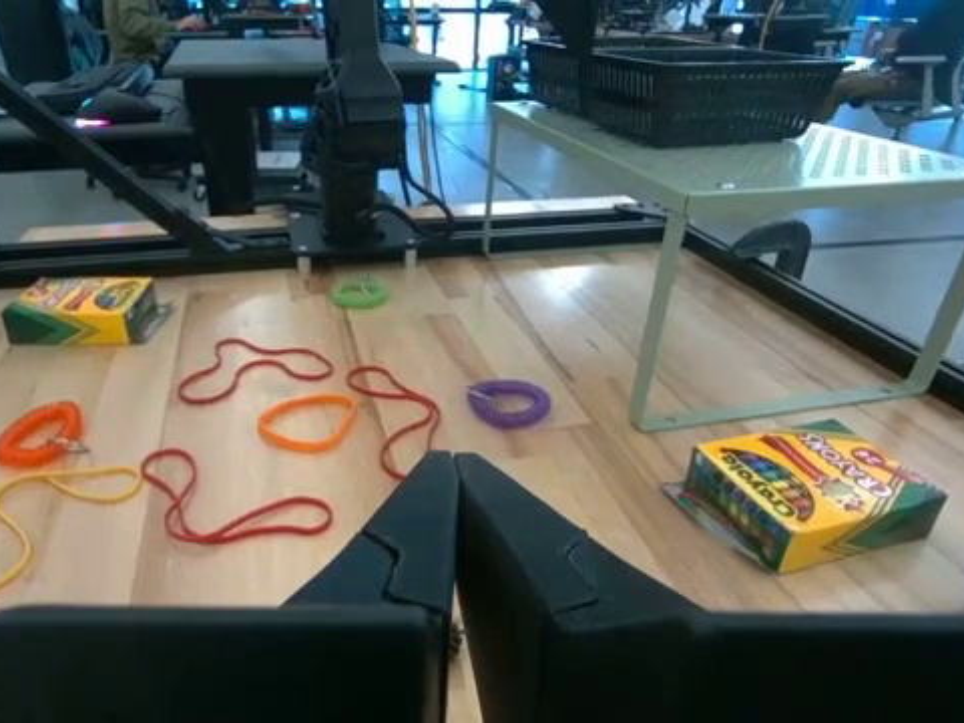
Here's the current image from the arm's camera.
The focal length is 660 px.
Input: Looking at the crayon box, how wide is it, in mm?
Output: around 109 mm
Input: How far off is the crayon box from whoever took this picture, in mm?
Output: around 325 mm
